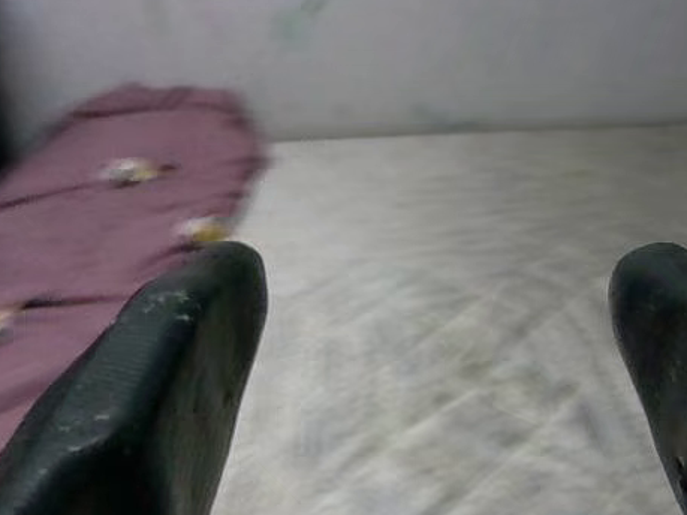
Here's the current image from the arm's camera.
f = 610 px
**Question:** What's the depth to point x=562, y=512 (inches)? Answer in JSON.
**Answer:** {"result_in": 20}

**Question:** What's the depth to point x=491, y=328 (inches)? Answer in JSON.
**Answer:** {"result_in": 29}

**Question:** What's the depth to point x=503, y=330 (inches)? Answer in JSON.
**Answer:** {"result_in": 29}

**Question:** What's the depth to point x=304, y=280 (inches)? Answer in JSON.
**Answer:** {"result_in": 34}

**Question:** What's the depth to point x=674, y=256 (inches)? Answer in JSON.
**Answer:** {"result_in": 3}

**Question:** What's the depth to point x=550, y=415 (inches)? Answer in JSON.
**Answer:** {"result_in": 24}

